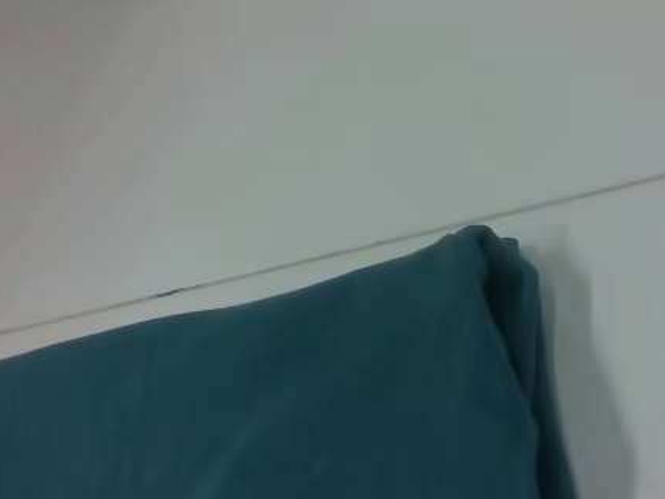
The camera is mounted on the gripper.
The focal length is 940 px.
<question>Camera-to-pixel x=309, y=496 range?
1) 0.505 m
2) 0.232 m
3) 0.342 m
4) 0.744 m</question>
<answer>3)</answer>
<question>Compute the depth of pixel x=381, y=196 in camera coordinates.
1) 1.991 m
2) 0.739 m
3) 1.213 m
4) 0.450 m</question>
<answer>4)</answer>
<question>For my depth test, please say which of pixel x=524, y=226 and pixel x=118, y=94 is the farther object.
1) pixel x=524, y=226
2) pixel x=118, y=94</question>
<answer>2)</answer>
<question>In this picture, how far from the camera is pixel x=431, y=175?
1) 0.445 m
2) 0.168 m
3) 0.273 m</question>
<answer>1)</answer>
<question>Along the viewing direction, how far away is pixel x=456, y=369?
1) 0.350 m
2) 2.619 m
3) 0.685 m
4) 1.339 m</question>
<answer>1)</answer>
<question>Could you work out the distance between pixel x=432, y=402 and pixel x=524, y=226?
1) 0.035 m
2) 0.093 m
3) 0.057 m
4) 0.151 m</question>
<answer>2)</answer>
